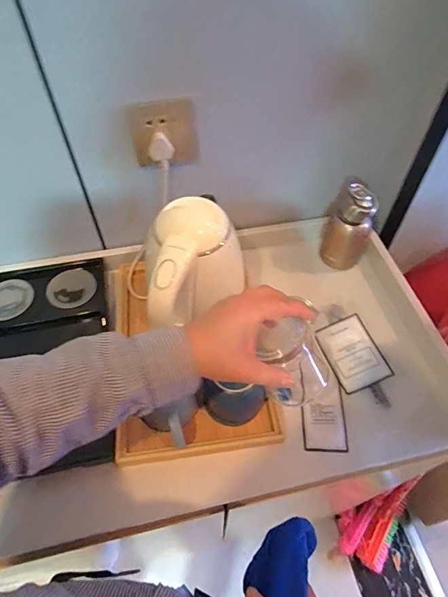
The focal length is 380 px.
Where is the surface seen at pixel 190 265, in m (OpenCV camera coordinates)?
(-0.040, -0.039, 0.453)

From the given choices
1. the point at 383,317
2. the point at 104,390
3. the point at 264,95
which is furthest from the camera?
the point at 383,317

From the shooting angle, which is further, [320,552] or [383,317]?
[320,552]

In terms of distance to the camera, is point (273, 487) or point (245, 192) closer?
point (273, 487)

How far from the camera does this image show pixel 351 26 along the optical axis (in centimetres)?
49.4

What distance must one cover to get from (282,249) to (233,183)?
0.18 metres

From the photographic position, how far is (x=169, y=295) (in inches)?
16.85

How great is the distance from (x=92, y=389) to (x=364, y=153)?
555mm

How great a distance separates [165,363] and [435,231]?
0.61 m

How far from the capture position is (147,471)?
0.49m

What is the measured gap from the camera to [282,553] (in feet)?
1.16

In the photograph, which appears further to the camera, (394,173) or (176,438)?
(394,173)

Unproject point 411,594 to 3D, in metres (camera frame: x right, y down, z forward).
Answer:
(0.512, 0.811, 1.036)

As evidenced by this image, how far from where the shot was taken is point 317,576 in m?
1.08

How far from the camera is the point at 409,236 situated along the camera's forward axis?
27.73 inches

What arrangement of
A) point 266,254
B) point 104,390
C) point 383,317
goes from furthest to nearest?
point 266,254
point 383,317
point 104,390

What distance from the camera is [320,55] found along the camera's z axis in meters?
0.51

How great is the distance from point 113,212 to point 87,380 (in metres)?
0.39

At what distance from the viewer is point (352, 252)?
2.137 ft

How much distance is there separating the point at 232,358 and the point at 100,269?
16.10 inches

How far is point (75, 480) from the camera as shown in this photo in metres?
0.48

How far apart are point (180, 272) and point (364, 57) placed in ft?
1.30

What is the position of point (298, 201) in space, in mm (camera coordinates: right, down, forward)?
(129, -169, 657)
